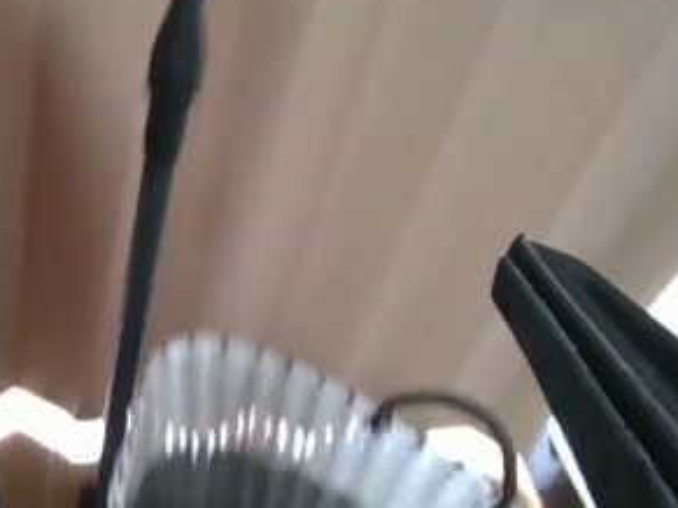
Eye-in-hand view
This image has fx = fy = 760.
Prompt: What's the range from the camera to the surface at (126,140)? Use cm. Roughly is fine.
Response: Somewhere near 78 cm.

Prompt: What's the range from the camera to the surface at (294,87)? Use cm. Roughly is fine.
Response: Somewhere near 81 cm.

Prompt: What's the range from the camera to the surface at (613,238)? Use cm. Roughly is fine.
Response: Somewhere near 105 cm.

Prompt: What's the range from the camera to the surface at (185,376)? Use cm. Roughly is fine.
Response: Somewhere near 73 cm.

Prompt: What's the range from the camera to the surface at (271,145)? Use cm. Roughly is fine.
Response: Somewhere near 85 cm.

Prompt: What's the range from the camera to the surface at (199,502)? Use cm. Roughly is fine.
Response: Somewhere near 84 cm.

